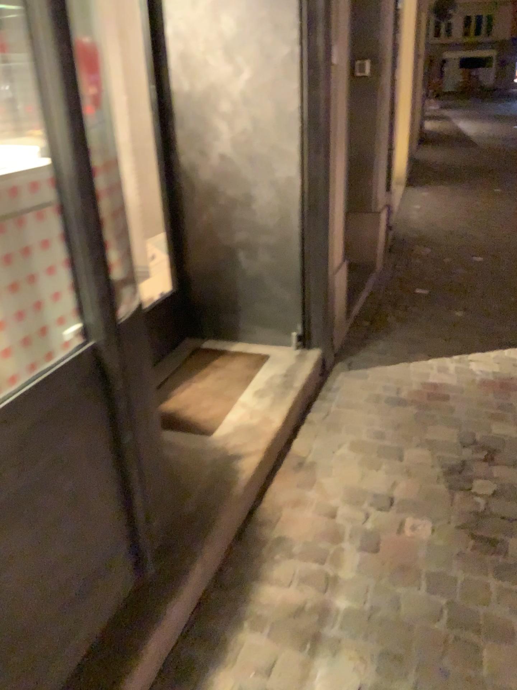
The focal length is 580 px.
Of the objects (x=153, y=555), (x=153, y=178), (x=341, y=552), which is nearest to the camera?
(x=153, y=555)

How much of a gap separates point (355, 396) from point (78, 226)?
5.74 feet

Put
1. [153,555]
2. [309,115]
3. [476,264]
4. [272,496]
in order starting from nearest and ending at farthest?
[153,555], [272,496], [309,115], [476,264]

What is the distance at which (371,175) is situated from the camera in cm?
413

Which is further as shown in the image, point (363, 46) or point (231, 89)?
point (363, 46)

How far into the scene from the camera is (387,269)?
4480 mm

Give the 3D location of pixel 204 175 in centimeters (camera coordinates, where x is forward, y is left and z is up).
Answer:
(262, 24, 74)

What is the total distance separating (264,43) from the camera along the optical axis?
2.31 metres

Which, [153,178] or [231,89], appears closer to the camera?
[231,89]

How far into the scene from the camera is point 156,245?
279 centimetres

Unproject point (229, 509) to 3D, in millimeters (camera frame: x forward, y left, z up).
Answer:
(1798, 89, -535)

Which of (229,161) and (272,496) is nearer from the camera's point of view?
(272,496)

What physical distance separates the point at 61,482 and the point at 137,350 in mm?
428

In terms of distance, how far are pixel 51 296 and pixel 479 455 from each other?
1670 millimetres

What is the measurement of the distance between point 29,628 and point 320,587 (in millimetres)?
808

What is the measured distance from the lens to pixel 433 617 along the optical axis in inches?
60.7

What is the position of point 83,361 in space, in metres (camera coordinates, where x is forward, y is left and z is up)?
(1.25, 0.38, -0.05)

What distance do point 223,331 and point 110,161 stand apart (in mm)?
960

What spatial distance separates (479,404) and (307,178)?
1259 millimetres

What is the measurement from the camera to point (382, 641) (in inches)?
58.1

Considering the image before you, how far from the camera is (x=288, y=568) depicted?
171 centimetres

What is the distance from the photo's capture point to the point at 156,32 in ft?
7.98

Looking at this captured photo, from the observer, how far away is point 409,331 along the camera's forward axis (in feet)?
10.9
